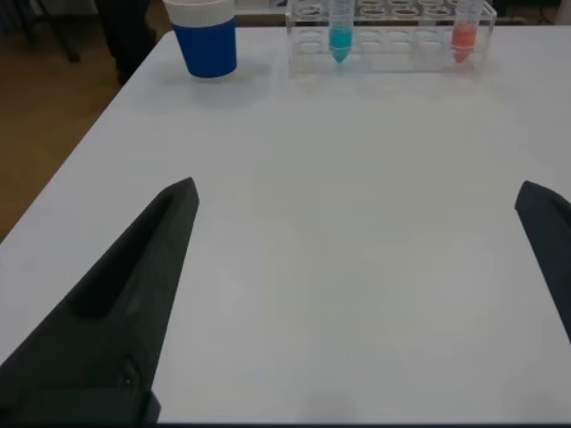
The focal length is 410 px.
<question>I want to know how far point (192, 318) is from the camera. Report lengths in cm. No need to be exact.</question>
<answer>26 cm</answer>
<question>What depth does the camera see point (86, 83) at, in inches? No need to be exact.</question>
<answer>86 in</answer>
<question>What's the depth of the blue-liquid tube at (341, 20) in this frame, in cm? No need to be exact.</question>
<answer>46 cm</answer>
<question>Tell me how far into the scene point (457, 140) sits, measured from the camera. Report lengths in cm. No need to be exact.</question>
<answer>38 cm</answer>
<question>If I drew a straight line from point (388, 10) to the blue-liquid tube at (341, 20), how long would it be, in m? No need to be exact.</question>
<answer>0.08 m</answer>
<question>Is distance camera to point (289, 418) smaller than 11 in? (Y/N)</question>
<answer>Y</answer>
